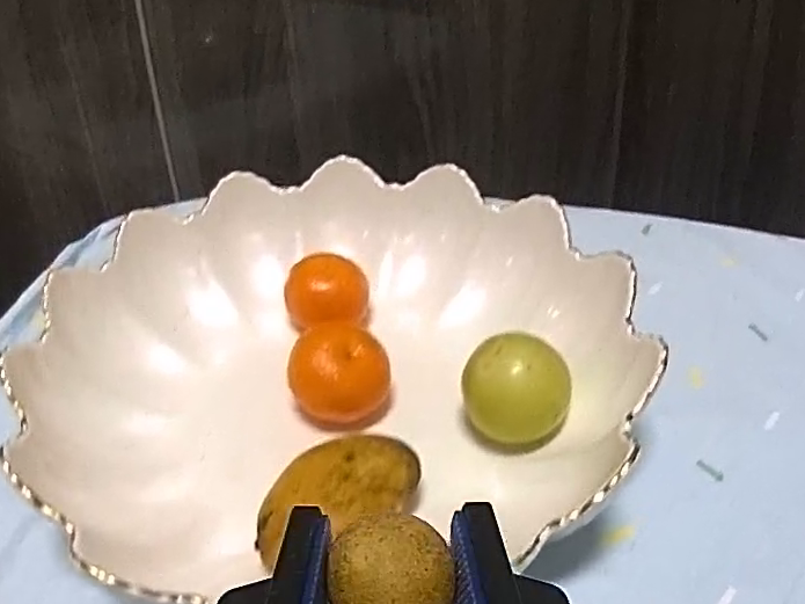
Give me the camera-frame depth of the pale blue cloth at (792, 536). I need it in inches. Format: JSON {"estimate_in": 10.6}
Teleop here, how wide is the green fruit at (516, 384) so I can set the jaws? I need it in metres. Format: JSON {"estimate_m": 0.046}
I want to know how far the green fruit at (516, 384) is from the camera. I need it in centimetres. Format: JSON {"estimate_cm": 29.2}
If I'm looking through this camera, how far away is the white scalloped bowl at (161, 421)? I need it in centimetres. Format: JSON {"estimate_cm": 33.5}
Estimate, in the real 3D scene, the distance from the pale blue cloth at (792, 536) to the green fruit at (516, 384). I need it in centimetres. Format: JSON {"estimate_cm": 14.3}
